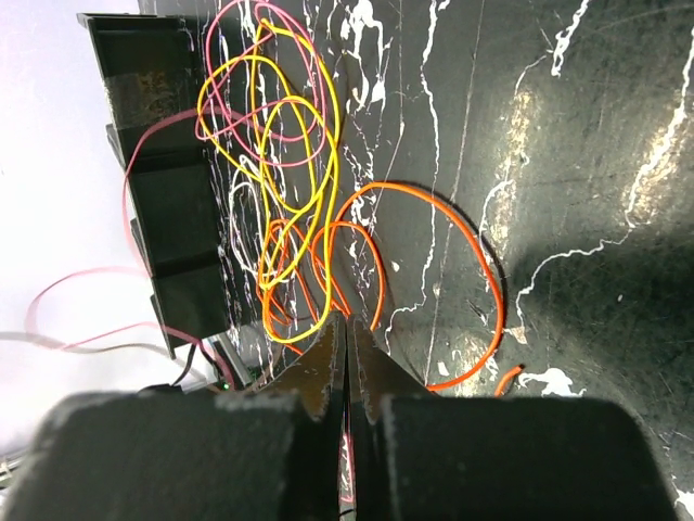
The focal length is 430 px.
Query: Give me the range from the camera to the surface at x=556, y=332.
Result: The camera sees the surface at x=556, y=332 at a depth of 0.127m.
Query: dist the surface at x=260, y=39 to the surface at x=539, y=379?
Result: A string stretched from the surface at x=260, y=39 to the surface at x=539, y=379 would measure 0.235m.
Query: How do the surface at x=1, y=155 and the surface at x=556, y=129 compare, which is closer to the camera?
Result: Between the surface at x=1, y=155 and the surface at x=556, y=129, the one closer to the camera is the surface at x=556, y=129.
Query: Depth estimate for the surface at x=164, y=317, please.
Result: Seen from the camera, the surface at x=164, y=317 lies at a depth of 0.487m.
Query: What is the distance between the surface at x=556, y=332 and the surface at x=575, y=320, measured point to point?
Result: Going straight from the surface at x=556, y=332 to the surface at x=575, y=320 covers 0.008m.
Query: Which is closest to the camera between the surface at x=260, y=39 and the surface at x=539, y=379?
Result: In the depth comparison of the surface at x=260, y=39 and the surface at x=539, y=379, the closer one is the surface at x=539, y=379.
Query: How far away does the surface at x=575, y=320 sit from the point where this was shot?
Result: The distance between the lens and the surface at x=575, y=320 is 0.120m.
